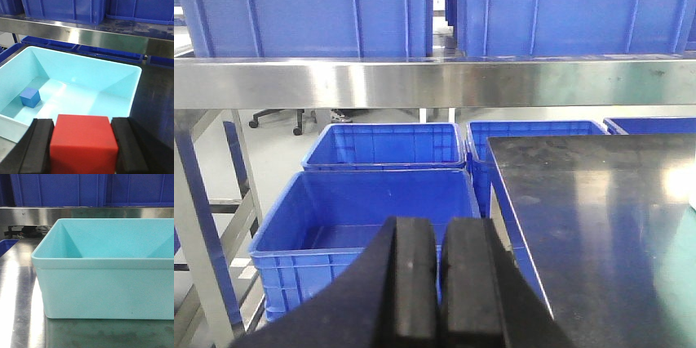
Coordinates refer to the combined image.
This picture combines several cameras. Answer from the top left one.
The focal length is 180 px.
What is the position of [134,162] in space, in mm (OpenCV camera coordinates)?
(20, 32, 78)

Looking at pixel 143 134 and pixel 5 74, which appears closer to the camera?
pixel 143 134

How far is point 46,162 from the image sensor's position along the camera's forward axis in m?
0.082

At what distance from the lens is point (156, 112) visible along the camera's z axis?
447mm

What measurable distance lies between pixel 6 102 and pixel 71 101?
0.544ft

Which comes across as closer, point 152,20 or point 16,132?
point 16,132

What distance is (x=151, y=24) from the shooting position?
65.6cm

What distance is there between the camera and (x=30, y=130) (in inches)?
3.96

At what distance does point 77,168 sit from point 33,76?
1.560 feet

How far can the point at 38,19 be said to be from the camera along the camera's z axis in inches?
26.70

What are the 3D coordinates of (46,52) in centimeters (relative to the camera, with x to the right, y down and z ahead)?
(-11.1, -9.5, 48.7)

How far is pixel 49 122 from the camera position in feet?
0.357

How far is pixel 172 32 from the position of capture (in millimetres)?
580

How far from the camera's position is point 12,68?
45.8 cm

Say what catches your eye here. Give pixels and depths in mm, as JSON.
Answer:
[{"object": "loose cube", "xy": [30, 97], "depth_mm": 433}]

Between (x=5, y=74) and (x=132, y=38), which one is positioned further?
(x=132, y=38)

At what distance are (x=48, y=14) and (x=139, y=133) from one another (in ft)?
2.217
